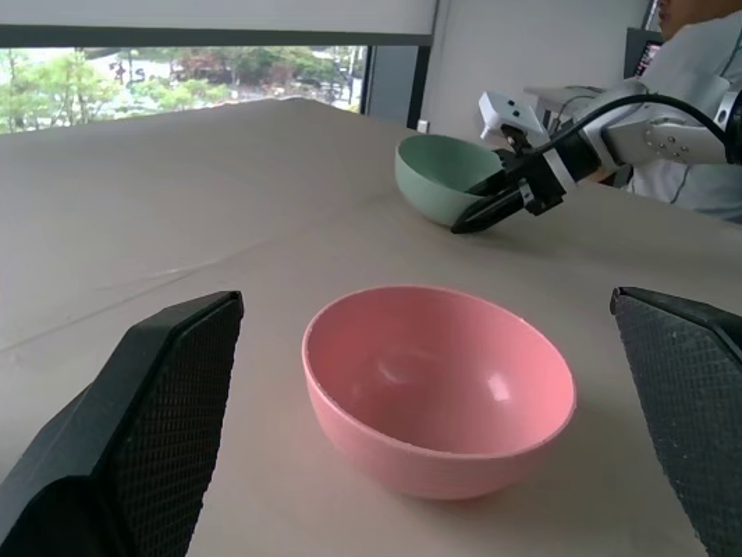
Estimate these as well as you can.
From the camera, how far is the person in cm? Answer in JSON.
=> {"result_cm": 92.7}
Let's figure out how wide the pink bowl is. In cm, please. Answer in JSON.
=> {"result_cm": 12.8}
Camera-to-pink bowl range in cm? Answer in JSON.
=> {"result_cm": 31.5}
